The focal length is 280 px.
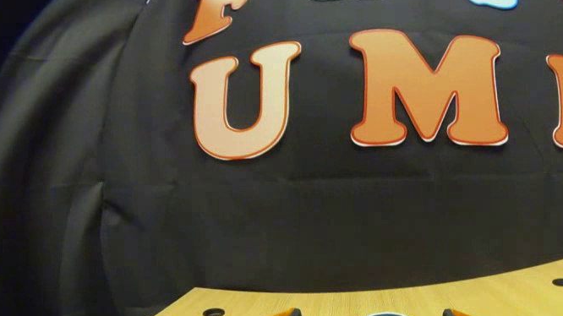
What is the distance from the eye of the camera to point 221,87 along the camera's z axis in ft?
2.12

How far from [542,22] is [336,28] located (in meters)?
0.53

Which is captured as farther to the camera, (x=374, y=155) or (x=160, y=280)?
(x=160, y=280)

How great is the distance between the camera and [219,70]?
0.65 meters

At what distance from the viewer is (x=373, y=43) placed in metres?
0.54

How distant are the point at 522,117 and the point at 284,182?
576 millimetres

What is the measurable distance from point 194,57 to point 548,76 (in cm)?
89.8

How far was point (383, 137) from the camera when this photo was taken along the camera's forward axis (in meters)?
0.53

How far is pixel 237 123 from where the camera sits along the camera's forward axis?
2.055ft

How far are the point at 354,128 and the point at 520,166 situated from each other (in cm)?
40.2

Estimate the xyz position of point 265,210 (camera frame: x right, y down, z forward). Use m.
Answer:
(-0.041, 0.135, 0.616)

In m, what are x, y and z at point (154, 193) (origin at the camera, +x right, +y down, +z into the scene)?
(-0.373, 0.093, 0.714)

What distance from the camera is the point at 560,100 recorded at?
0.36 meters

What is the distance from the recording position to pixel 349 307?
0.46 meters

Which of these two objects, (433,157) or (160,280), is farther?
(160,280)

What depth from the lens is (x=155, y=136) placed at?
0.71m

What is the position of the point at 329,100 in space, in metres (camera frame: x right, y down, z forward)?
(0.096, -0.141, 0.570)

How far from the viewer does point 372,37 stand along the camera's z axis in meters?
0.54

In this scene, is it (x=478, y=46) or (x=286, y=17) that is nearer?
(x=478, y=46)

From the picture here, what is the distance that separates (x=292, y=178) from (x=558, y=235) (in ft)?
2.21

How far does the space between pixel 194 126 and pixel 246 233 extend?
1.076ft
